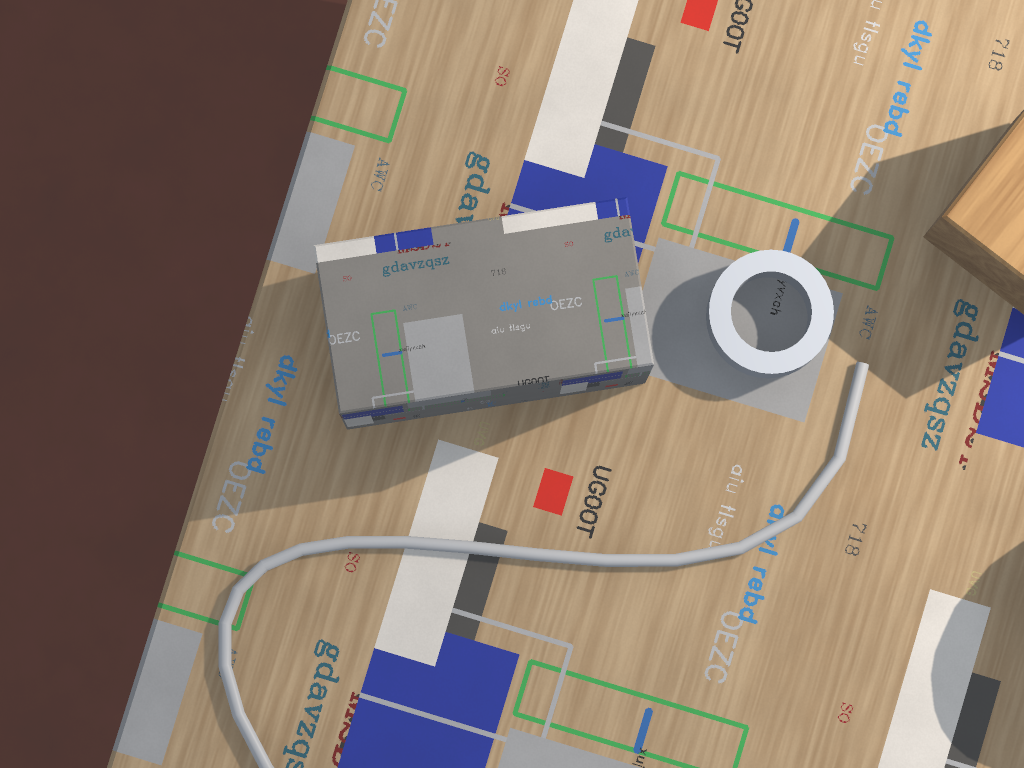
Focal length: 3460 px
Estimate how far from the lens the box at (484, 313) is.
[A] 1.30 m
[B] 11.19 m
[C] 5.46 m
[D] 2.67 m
[A] 1.30 m
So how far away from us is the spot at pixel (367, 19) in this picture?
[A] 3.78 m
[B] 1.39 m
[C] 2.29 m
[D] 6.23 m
[B] 1.39 m
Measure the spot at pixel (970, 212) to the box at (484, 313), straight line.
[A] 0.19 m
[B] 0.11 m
[A] 0.19 m
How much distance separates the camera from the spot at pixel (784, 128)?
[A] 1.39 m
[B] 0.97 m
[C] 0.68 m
[A] 1.39 m
